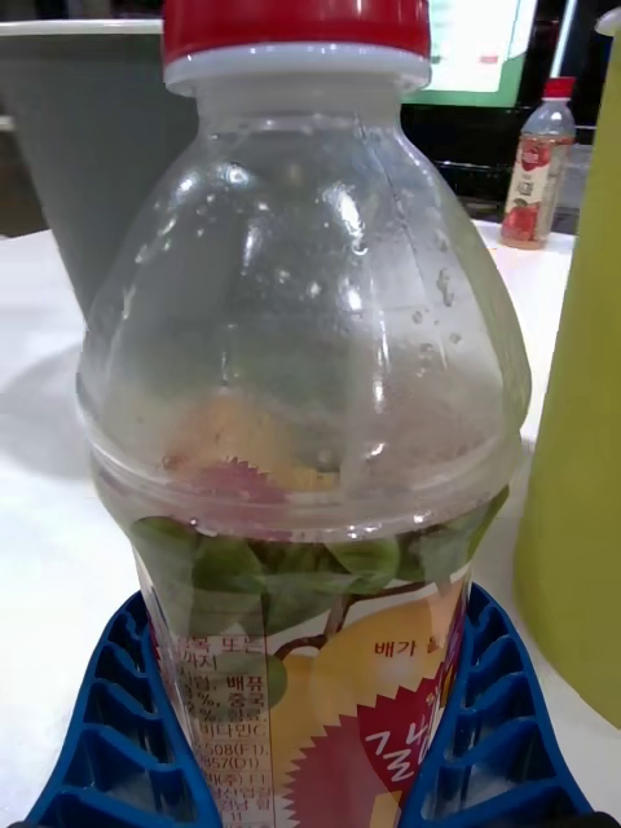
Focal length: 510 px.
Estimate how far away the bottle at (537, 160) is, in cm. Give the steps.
Physical size ~ 6.7 cm
Opposite edges: (518, 156), (566, 168)
Size in pixels = sqrt((566 - 518)**2 + (168 - 156)**2) = 49 px
Distance from the camera = focal length * physical size / size in pixels = 510 * 6.7 / 49 = 69.7 cm
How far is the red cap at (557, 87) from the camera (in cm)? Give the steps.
Physical size ~ 3.3 cm
Opposite edges: (545, 87), (572, 87)
Size in pixels = 572 - 545 = 27 px
Distance from the camera = focal length * physical size / size in pixels = 510 * 3.3 / 27 = 62.3 cm
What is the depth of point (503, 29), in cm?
376.1
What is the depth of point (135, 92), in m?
0.170
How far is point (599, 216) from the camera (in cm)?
15.3
